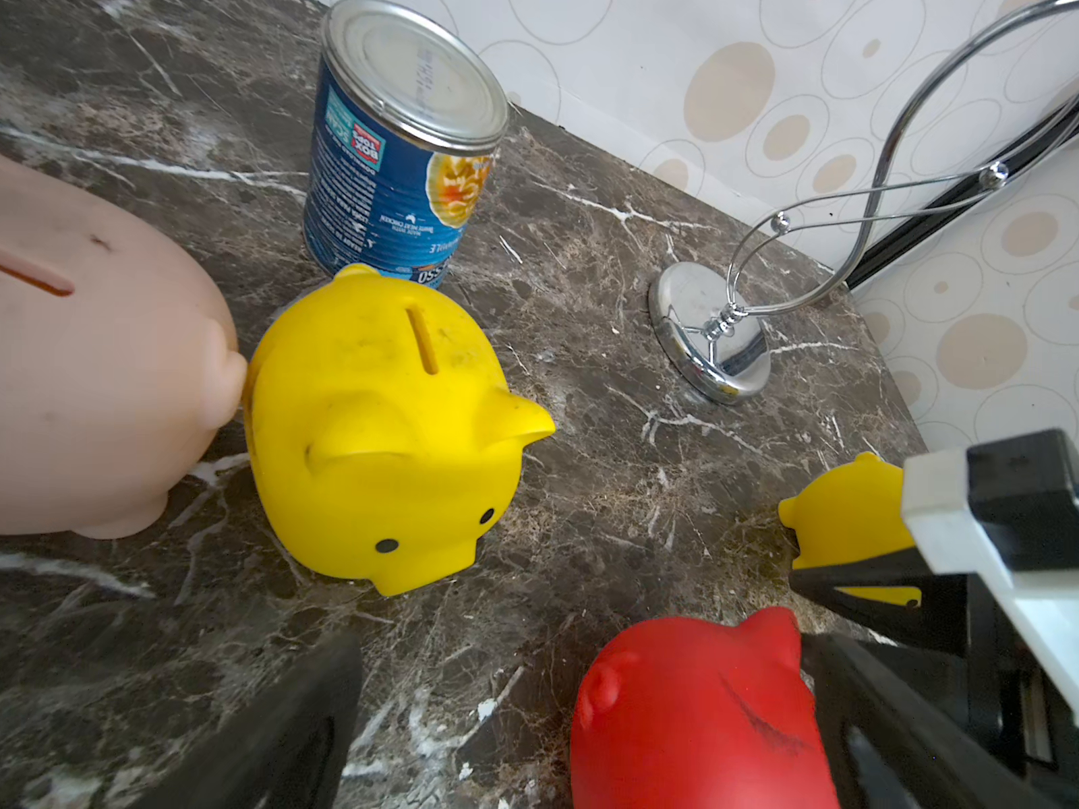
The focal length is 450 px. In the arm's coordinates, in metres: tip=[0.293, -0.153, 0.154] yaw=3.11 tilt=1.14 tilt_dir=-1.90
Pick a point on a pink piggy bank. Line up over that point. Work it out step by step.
Pink piggy bank: at (61, 350)
Where the gripper would land: (406, 693)
Offset right in the image ≈ -0.123 m
Offset up in the image ≈ 0.064 m
Image right, in the arm's axes = (cos(yaw), sin(yaw)) = (cos(3.11), sin(3.11)) = (-1.000, 0.032)
Image up, in the arm's axes = (-sin(yaw), cos(yaw)) = (-0.032, -1.000)
Move = offset right · image right + offset up · image up = -0.123 · (-1.000, 0.032) + 0.064 · (-0.032, -1.000) = (0.121, -0.068) m
New position = tip + move = (0.293, -0.153) + (0.121, -0.068) = (0.414, -0.221) m
Distance to move = √(0.121² + (-0.068)²) = 0.139 m
Lined up to begin with (within 0.02 m)? 0.139 ≥ 0.02, so no
